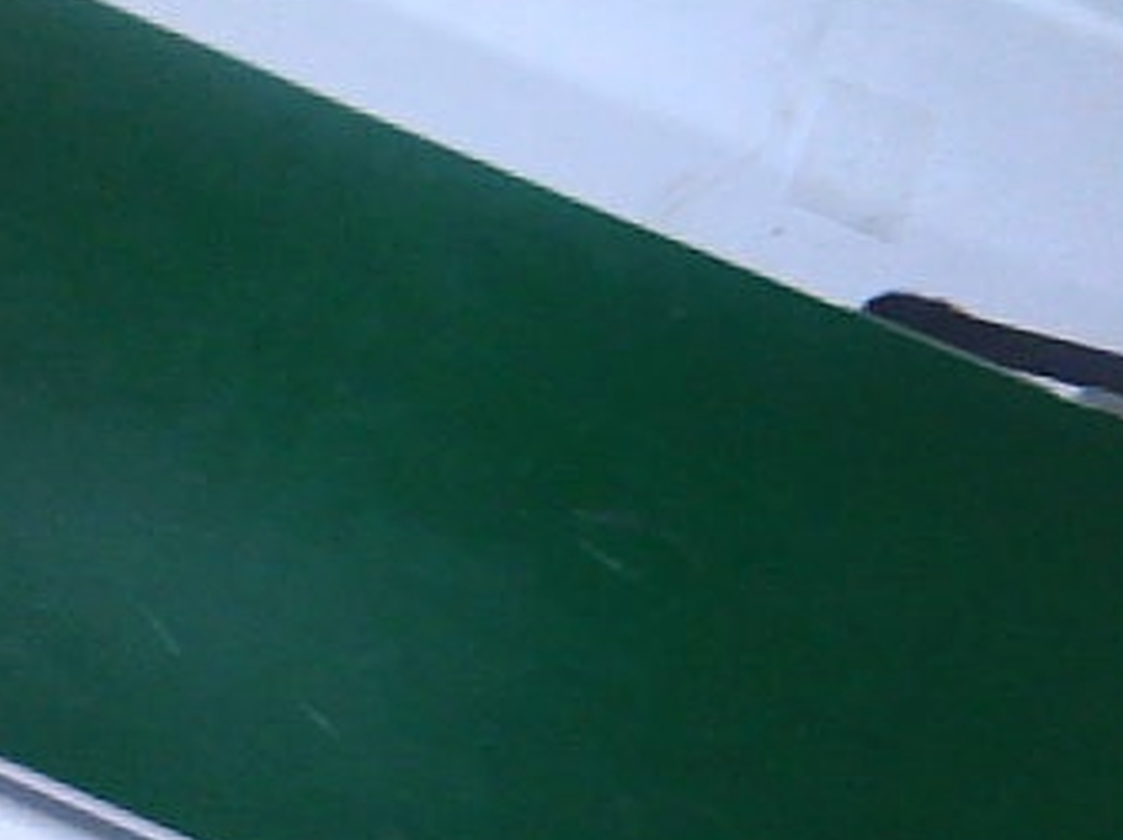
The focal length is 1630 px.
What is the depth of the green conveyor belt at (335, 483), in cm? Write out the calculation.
Physical size ≈ 14.4 cm
Edge pixels: (192, 835), (466, 162)
Size in pixels = √((466 - 192)² + (835 - 162)²) = 727 px
Distance from the camera = focal length × physical size / size in pixels = 1630 × 14.4 / 727 = 32.3 cm
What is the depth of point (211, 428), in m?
0.311
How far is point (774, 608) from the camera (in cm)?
30.9
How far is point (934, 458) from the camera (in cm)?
31.9
